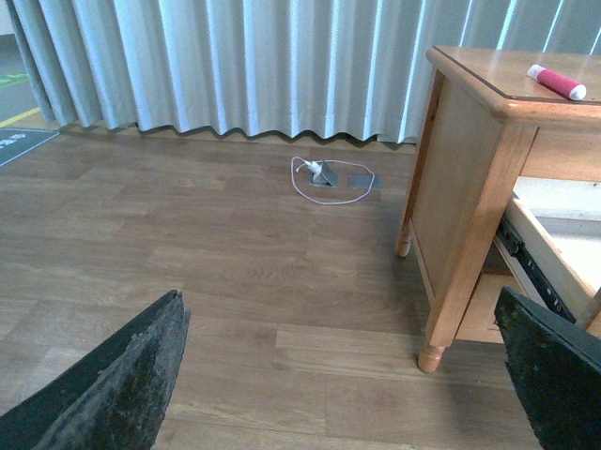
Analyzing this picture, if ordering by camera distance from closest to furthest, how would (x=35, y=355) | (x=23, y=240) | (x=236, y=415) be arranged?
1. (x=236, y=415)
2. (x=35, y=355)
3. (x=23, y=240)

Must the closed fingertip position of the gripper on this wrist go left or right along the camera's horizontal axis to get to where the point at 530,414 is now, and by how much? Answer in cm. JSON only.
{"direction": "right", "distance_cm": 4.3}

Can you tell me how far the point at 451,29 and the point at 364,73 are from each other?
0.346 meters

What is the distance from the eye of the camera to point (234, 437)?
603 mm

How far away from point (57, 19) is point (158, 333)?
184.2cm

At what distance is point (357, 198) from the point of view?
129.8cm

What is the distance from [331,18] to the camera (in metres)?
1.382

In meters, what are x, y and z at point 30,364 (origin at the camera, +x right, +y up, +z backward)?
(-0.516, -0.256, -0.710)

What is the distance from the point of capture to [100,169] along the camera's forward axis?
1.447 metres

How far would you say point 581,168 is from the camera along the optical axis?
1.452ft

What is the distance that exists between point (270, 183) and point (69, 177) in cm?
74.9

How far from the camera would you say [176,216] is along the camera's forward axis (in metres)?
1.169

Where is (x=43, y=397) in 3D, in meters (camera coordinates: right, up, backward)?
(-0.043, -0.028, -0.062)

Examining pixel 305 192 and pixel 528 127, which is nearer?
pixel 528 127

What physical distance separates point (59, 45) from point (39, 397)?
6.093ft

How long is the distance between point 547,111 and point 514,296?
0.400 metres

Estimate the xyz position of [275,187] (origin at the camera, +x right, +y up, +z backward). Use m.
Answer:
(-0.089, 0.158, -1.357)

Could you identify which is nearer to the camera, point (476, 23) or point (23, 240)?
point (23, 240)

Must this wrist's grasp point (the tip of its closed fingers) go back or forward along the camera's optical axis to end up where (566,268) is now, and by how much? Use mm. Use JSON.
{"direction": "forward", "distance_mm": 267}

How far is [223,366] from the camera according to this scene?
28.29 inches

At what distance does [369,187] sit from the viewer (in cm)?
137.7

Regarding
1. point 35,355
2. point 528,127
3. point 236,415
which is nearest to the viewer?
point 528,127

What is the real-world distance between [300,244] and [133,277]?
44.4 cm

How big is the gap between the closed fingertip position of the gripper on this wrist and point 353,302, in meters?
0.794

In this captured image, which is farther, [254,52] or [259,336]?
[254,52]

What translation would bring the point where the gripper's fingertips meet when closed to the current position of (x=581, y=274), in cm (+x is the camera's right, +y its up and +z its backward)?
(26.1, -2.4, -25.6)

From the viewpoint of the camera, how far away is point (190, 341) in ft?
2.511
